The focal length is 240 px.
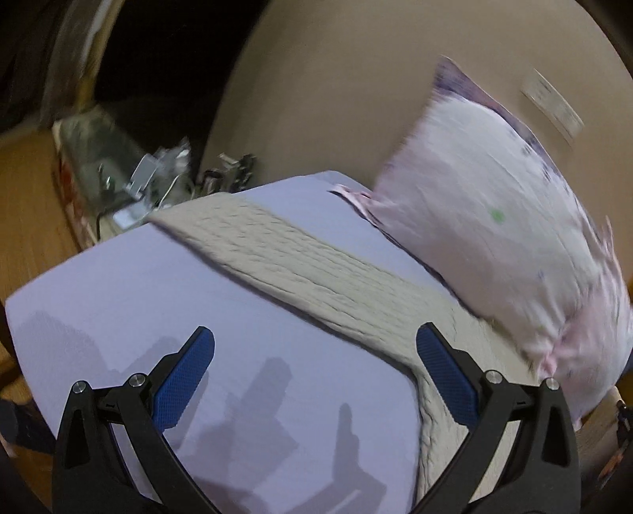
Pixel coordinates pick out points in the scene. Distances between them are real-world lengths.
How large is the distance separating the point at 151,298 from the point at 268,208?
0.176m

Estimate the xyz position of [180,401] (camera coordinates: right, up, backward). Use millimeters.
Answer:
(-50, -51, -68)

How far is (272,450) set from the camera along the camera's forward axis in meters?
0.108

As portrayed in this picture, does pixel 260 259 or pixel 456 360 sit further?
pixel 260 259

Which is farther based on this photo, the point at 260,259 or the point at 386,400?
the point at 260,259

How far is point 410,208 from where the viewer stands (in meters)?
0.348

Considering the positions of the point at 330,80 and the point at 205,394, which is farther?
the point at 330,80

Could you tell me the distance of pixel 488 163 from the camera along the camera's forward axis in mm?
288

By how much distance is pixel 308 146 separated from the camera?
22.98 inches

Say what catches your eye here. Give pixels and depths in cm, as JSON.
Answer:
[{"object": "beige wall", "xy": [336, 79], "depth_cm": 47.4}, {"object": "beige knitted garment", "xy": [301, 269], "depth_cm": 22.4}, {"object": "pink-and-white patterned pillow", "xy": [495, 222], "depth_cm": 28.8}, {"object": "pale lilac bed sheet", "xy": [139, 293], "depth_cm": 13.8}]

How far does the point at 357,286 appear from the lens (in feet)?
0.788

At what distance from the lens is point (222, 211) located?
0.234 metres

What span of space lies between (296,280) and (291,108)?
1.780 feet

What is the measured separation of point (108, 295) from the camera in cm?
12.2

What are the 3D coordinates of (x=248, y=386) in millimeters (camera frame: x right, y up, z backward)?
(-42, -78, -133)

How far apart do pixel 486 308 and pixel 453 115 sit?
1.091 ft

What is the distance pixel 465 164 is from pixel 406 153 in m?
0.101

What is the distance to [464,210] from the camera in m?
0.304
